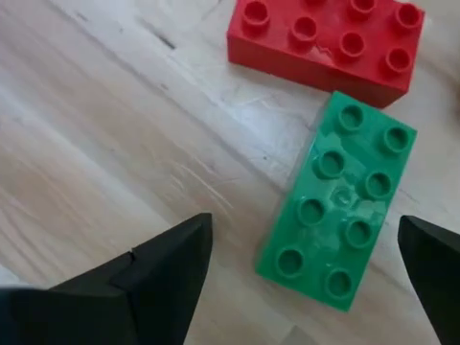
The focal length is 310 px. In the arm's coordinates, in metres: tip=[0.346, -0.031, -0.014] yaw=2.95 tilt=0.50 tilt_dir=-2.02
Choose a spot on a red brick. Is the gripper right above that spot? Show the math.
Red brick: at (326, 44)
Going straight down, the gripper lands at: (307, 226)
Offset right in the picture ≈ 0.001 m
Offset up in the picture ≈ 0.055 m
Picture right, in the arm's axes = (cos(yaw), sin(yaw)) = (cos(2.95), sin(2.95)) = (-0.982, 0.190)
Picture up, in the arm's axes = (-sin(yaw), cos(yaw)) = (-0.190, -0.982)
Move = offset right · picture right + offset up · picture up = 0.001 · (-0.982, 0.190) + 0.055 · (-0.190, -0.982) = (-0.011, -0.054) m
Goal = tip + move = (0.346, -0.031) + (-0.011, -0.054) = (0.335, -0.085) m
Length of the move = √((-0.011)² + (-0.054)²) = 0.055 m
Lined up (within 0.02 m)? 0.055 ≥ 0.02, so no
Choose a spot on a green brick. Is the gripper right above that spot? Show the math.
Green brick: at (340, 216)
Going straight down, the gripper lands at: (307, 226)
Offset right in the picture ≈ 0.004 m
Offset up in the picture ≈ 0.004 m
Picture right, in the arm's axes = (cos(yaw), sin(yaw)) = (cos(2.95), sin(2.95)) = (-0.982, 0.190)
Picture up, in the arm's axes = (-sin(yaw), cos(yaw)) = (-0.190, -0.982)
Move = offset right · picture right + offset up · picture up = 0.004 · (-0.982, 0.190) + 0.004 · (-0.190, -0.982) = (-0.005, -0.003) m
Goal = tip + move = (0.346, -0.031) + (-0.005, -0.003) = (0.341, -0.034) m
Length of the move = √((-0.005)² + (-0.003)²) = 0.006 m
Lined up (within 0.02 m)? 0.006 < 0.02, so yes
